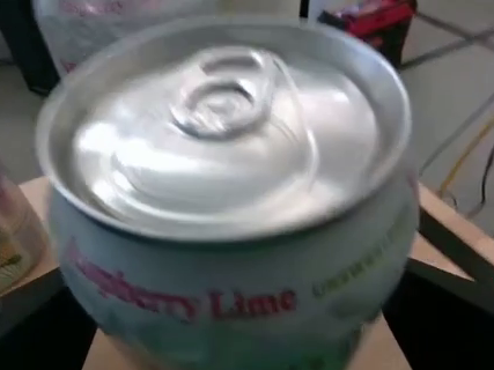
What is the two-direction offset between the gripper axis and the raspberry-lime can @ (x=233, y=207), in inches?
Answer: 0.3 inches to the left / 1.4 inches up
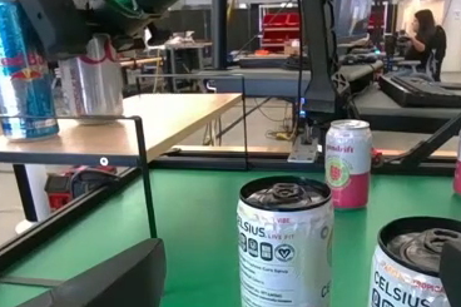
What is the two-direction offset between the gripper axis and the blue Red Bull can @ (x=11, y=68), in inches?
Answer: 10.0 inches to the left / 1.2 inches up
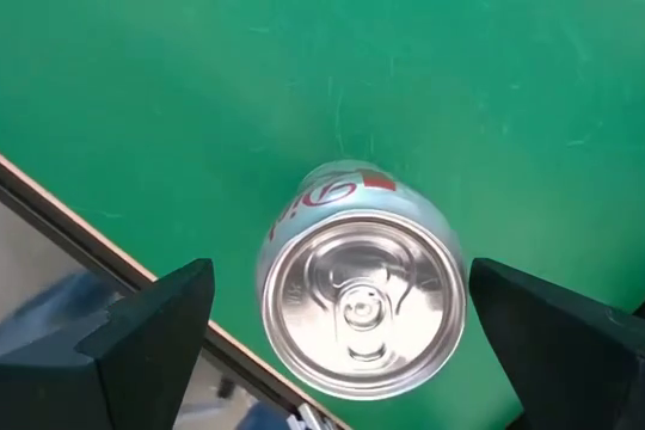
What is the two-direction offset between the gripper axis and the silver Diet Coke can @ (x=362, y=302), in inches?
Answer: 0.1 inches to the right / 0.2 inches down
